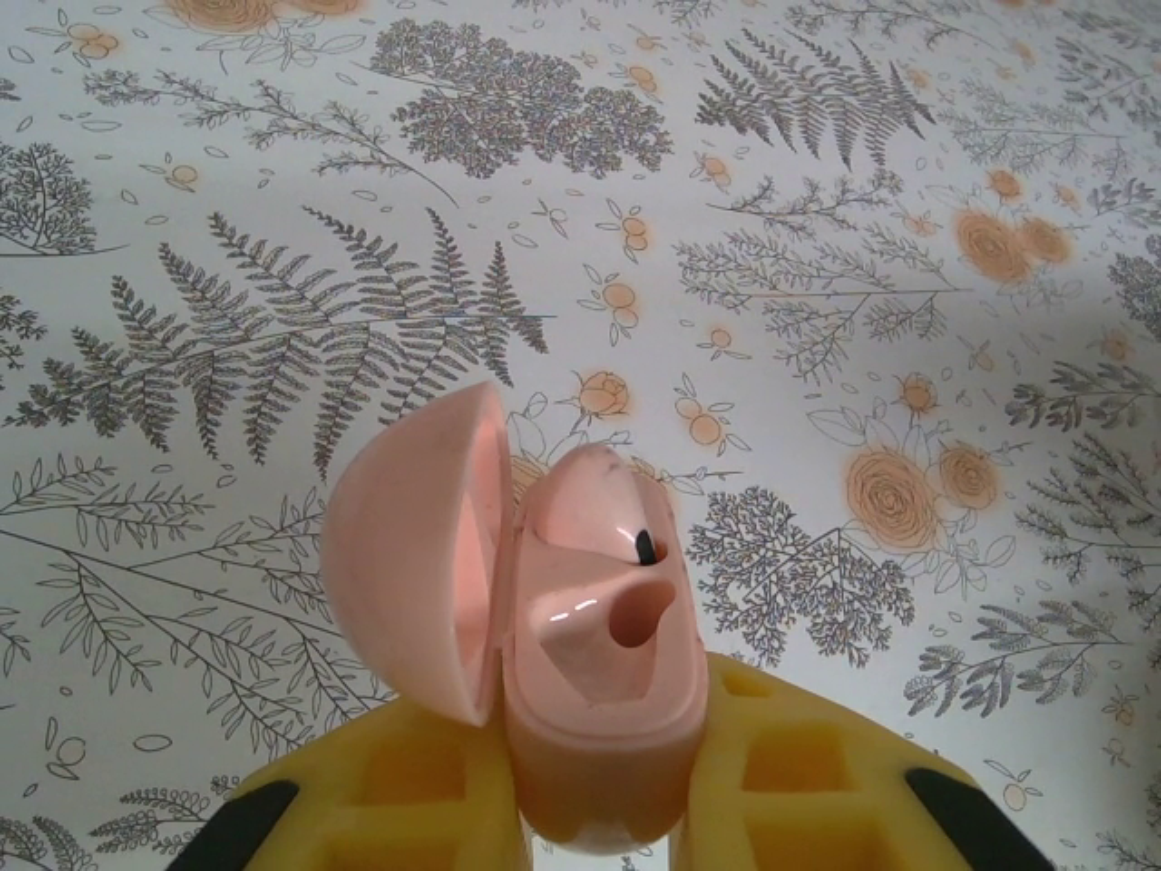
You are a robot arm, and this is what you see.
Jaw opening for the pink charging case (cm)? No need to be exact. Tell me briefly.

4cm or so.

i need the depth for the lid
I need it in cm. No need to be exact. Tell me briefly.

About 6cm from the camera.

